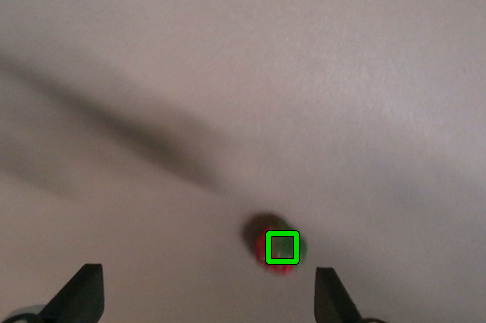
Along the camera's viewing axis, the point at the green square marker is 21.8 centimetres out.
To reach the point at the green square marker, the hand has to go right.
